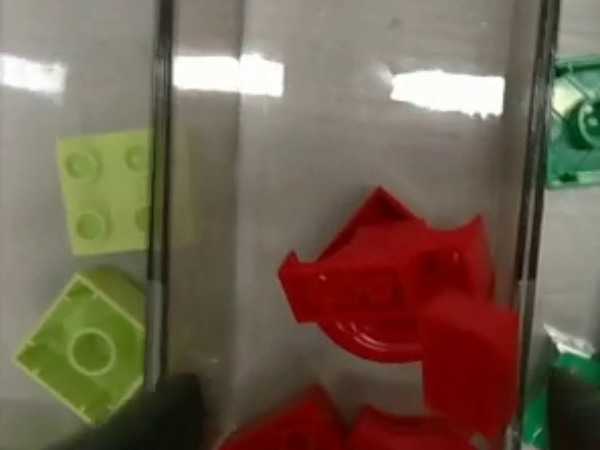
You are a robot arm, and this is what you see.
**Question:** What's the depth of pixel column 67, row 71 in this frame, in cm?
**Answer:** 24.0

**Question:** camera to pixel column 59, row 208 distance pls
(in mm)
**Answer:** 244

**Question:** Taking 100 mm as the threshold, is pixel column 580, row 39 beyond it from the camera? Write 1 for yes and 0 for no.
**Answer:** 1

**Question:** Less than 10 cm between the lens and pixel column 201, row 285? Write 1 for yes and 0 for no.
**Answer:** 0

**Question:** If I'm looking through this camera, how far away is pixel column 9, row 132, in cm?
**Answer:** 24.4

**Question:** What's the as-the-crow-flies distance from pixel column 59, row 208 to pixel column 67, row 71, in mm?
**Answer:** 39

